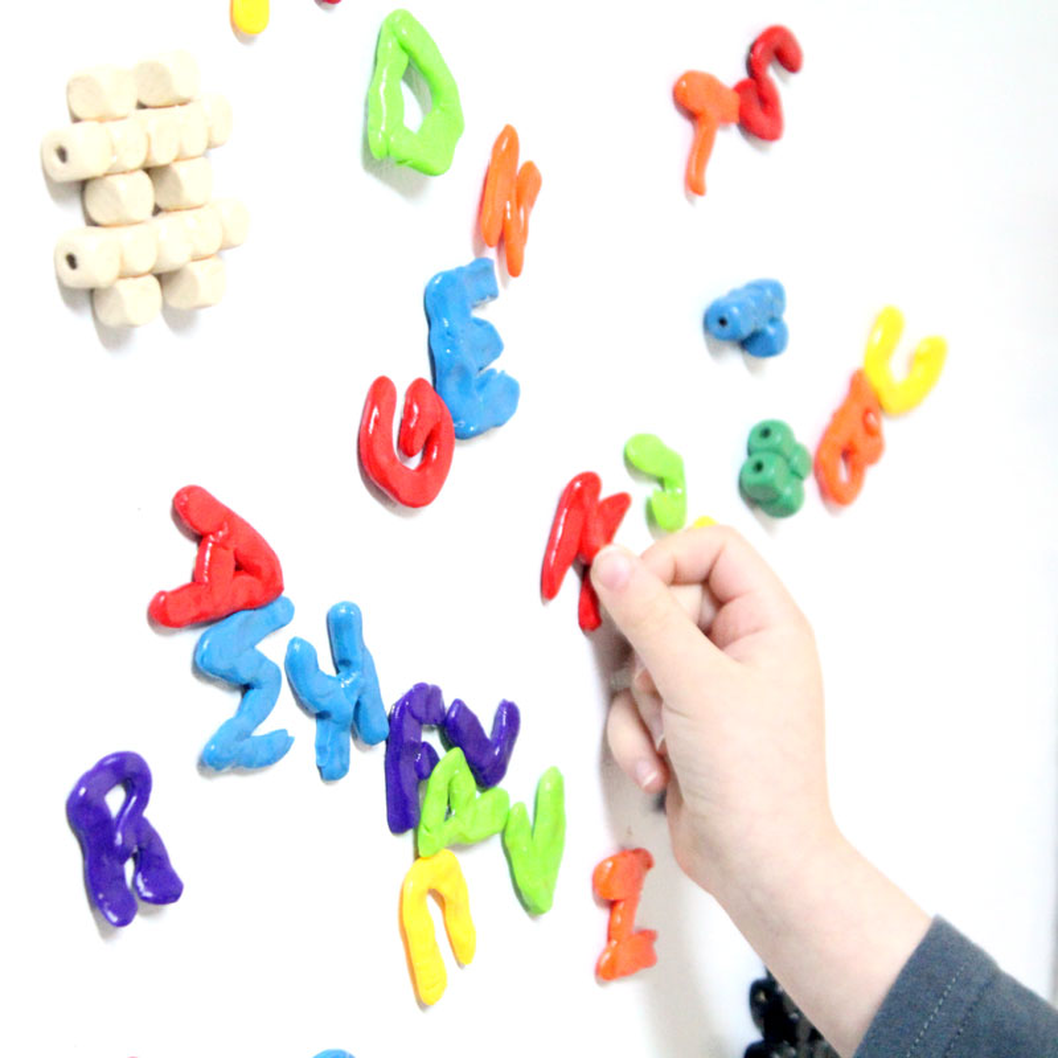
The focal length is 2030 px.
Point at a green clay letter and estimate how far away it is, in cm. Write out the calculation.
Location: (392, 99)
Opposite edges: (398, 9), (423, 172)
Apparent size = √((423 - 398)² + (172 - 9)²) = 165 px
Real size ≈ 4.5 cm
Distance = focal length · real size / apparent size = 2030 · 4.5 / 165 = 55.4 cm
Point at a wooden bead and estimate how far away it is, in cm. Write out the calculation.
Location: (101, 93)
Opposite edges: (66, 97), (135, 90)
Apparent size = √((135 - 66)² + (97 - 90)²) = 69 px
Real size ≈ 1.6 cm
Distance = focal length · real size / apparent size = 2030 · 1.6 / 69 = 47.1 cm
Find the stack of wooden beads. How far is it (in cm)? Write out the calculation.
Location: (144, 189)
Opposite edges: (139, 65), (150, 319)
Apparent size = √((150 - 139)² + (319 - 65)²) = 254 px
Real size ≈ 6.1 cm
Distance = focal length · real size / apparent size = 2030 · 6.1 / 254 = 48.8 cm
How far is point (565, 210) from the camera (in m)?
0.610
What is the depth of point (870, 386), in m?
0.736
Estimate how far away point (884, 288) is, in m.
0.740
